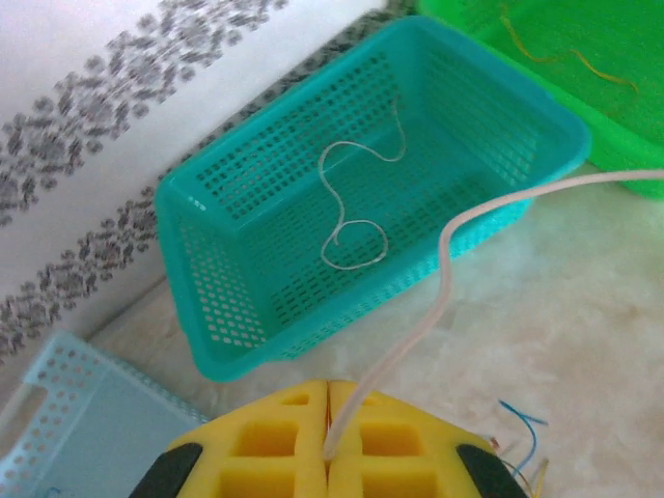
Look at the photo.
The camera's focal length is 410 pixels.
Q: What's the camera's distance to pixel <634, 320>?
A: 0.319 meters
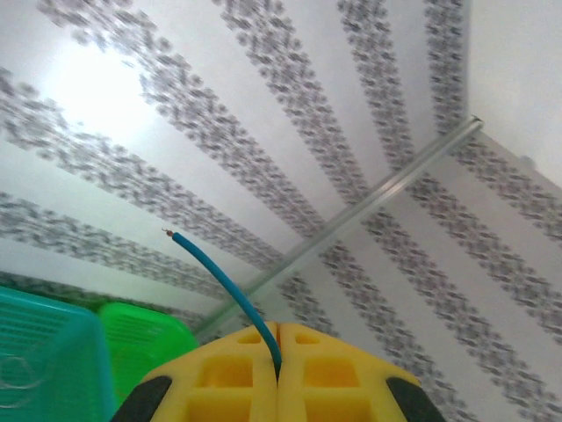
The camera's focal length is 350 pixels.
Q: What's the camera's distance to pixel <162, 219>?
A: 0.583 meters
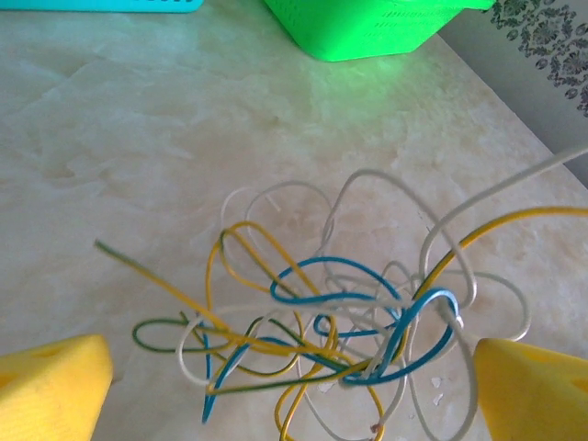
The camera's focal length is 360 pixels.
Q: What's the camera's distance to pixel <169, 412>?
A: 0.162 meters
